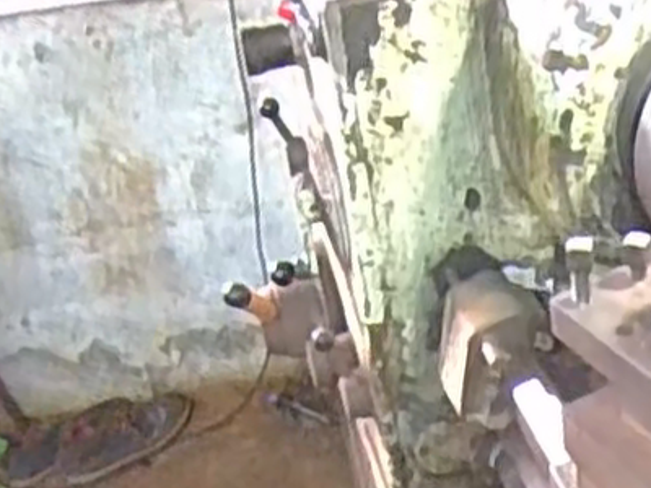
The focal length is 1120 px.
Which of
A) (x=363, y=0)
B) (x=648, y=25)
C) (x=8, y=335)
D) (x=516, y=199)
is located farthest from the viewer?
(x=8, y=335)

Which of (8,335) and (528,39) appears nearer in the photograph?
(528,39)

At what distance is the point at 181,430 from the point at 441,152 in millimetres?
1528

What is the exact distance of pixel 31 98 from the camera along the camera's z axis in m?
2.172

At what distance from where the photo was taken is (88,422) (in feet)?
8.054

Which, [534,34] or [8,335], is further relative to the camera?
[8,335]

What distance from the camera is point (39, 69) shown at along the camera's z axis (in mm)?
2123

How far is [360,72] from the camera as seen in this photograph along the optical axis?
989 mm

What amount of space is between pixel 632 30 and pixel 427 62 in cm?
21.7

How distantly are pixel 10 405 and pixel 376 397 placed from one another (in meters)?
1.456

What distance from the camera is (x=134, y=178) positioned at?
7.412 ft

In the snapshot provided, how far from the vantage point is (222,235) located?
2333 millimetres

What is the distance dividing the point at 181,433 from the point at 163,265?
0.363m

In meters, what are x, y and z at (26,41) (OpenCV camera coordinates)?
(-0.535, -0.369, 2.108)

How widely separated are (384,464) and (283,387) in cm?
119.2

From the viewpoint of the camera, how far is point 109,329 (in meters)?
2.403

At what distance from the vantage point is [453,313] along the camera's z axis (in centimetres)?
104.7

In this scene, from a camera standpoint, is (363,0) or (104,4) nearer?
(363,0)

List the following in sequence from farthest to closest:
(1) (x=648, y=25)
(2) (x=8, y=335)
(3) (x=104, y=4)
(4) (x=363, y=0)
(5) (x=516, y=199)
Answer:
1. (2) (x=8, y=335)
2. (3) (x=104, y=4)
3. (5) (x=516, y=199)
4. (4) (x=363, y=0)
5. (1) (x=648, y=25)

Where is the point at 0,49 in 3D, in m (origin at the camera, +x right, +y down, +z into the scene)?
(-0.581, -0.353, 2.111)

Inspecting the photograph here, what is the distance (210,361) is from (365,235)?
1.445m

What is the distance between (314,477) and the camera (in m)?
2.235

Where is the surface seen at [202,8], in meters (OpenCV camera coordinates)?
(-0.219, -0.427, 2.061)
